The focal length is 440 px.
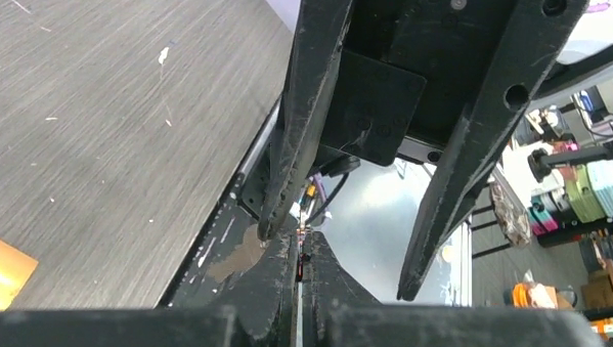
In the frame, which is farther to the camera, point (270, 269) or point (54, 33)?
point (54, 33)

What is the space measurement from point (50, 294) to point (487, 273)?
10.532 feet

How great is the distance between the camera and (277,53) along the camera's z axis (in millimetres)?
711

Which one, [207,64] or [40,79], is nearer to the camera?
[40,79]

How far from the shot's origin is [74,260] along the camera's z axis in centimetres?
36.1

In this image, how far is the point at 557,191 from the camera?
13.535 ft

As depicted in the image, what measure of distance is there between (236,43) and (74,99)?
0.280 metres

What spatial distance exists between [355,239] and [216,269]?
28.0 cm

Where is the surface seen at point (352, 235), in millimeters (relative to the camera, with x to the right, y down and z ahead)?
(71, 97, 683)

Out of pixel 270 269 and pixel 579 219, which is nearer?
pixel 270 269

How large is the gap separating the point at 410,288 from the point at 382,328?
4.93 inches

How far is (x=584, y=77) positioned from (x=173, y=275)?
484 millimetres

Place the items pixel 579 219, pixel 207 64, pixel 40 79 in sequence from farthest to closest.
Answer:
pixel 579 219, pixel 207 64, pixel 40 79

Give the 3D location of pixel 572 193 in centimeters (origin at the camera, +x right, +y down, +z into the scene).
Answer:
(243.4, 18.9, 402.1)

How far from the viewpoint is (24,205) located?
1.142ft

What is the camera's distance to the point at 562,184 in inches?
161.21

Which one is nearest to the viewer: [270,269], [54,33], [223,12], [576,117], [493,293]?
[270,269]

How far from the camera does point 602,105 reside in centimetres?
88.6

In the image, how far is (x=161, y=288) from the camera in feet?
1.348

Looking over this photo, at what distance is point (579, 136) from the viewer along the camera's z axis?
90.6 cm

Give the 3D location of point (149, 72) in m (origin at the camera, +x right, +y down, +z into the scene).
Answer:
(-0.176, -0.114, 0.497)

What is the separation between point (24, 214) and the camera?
1.134 ft

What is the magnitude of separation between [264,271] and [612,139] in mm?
1024
